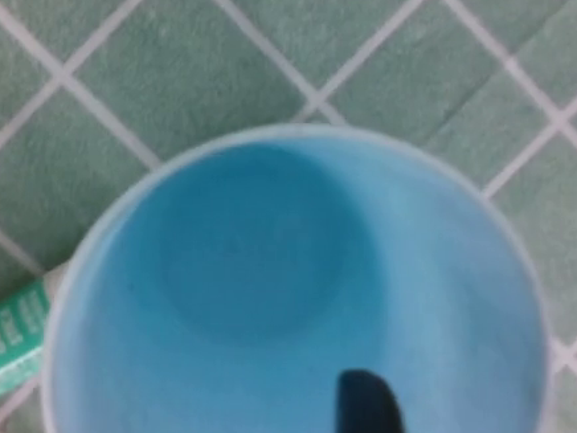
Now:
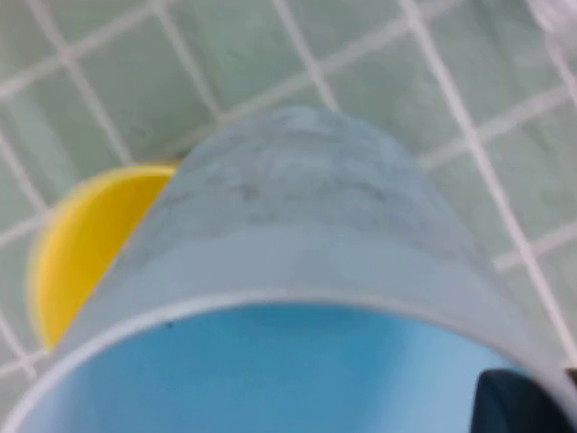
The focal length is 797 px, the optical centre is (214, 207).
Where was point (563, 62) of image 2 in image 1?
out of view
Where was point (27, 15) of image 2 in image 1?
out of view
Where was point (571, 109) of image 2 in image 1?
out of view
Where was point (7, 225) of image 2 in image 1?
out of view
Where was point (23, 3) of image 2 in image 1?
out of view
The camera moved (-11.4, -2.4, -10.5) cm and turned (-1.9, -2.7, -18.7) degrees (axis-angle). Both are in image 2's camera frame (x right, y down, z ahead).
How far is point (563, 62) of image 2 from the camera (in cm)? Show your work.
Match in image 1: out of view, so can't triangulate
Depth by eye: about 31.4 cm
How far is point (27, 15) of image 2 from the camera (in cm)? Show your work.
Match in image 1: out of view, so can't triangulate
Depth by eye: about 31.4 cm
